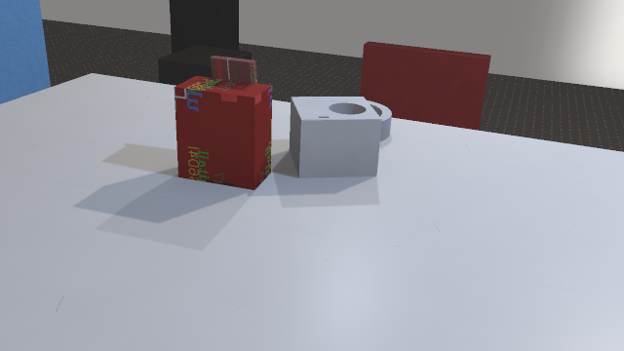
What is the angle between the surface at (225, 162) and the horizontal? 90°
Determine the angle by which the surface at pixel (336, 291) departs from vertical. 90°
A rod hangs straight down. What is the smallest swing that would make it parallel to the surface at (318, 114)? 89°
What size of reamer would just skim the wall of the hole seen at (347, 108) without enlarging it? 0.04m
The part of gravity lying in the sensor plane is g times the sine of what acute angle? 66°
